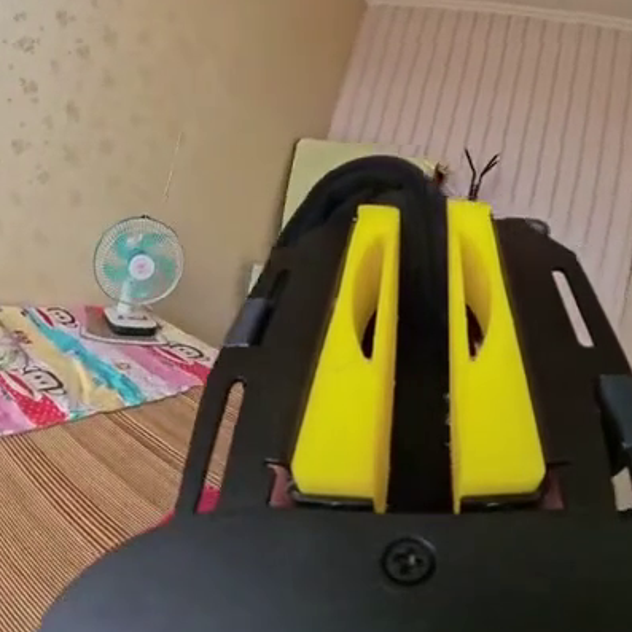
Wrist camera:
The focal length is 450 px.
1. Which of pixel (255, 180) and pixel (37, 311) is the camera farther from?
pixel (255, 180)
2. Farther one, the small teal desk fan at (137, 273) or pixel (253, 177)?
pixel (253, 177)
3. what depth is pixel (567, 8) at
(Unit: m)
2.34 m
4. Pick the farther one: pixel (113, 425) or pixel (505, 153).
pixel (505, 153)
